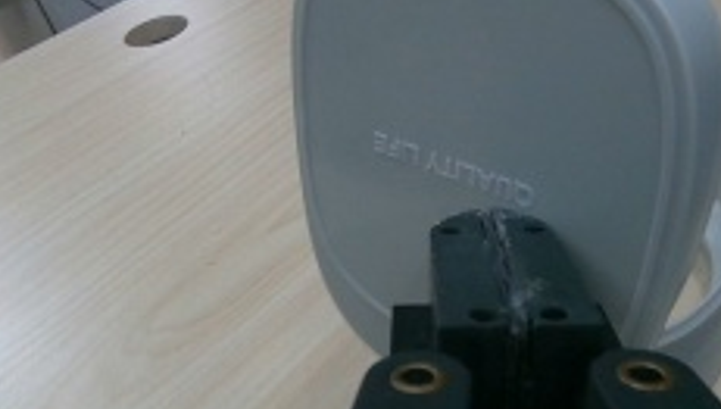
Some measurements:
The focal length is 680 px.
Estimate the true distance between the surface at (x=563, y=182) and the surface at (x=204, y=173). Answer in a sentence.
It comes to 30.9 cm.

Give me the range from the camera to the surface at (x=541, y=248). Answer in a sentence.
It's 9.4 cm away.

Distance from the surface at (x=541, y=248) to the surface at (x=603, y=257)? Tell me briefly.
approx 1.0 cm

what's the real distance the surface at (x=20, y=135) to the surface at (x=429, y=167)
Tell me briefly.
Approximately 40.7 cm.

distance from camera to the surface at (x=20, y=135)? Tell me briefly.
45.8 cm from the camera.

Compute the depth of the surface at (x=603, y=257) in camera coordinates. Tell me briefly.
Close to 9.6 cm.

